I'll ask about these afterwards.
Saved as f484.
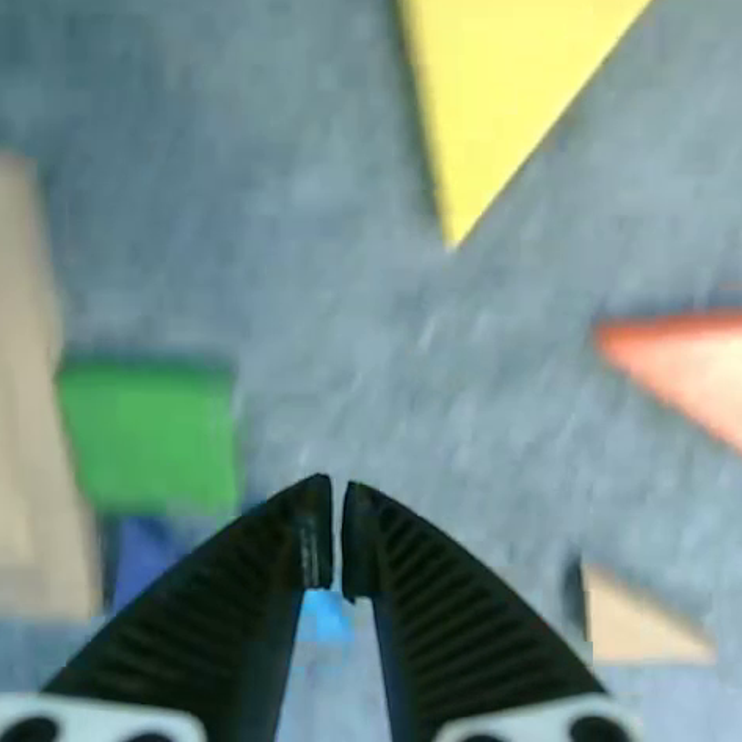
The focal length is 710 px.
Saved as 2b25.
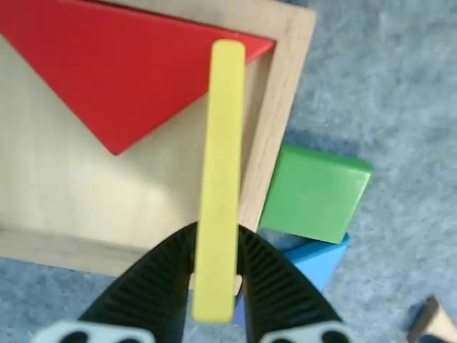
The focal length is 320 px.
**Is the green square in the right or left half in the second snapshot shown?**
right

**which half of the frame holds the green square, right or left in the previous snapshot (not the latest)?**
left

